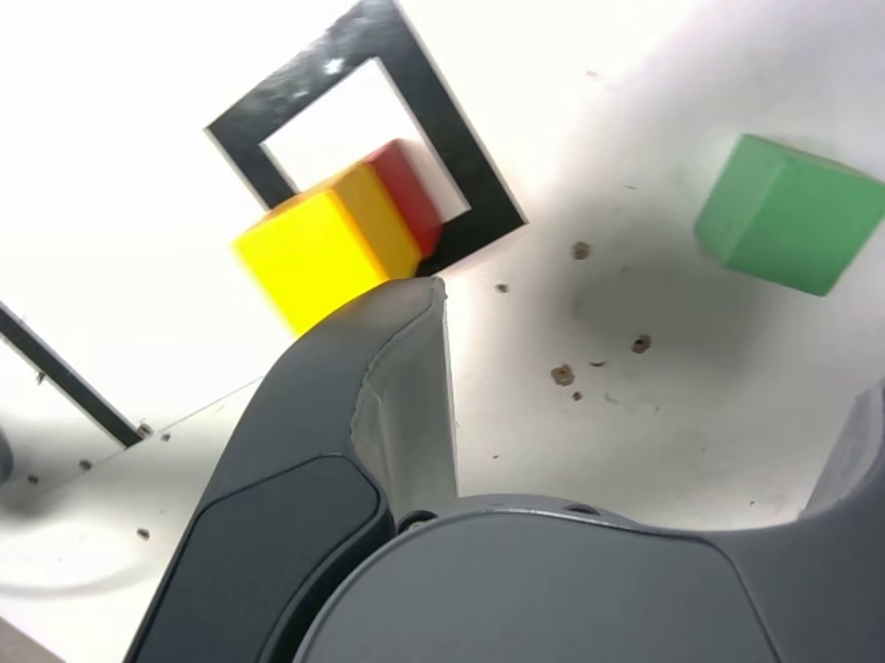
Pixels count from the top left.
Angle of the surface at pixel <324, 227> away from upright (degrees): 88 deg
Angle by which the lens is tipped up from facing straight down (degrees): 31 deg
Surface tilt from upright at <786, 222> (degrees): 89 deg
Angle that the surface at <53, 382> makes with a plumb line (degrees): 90 deg
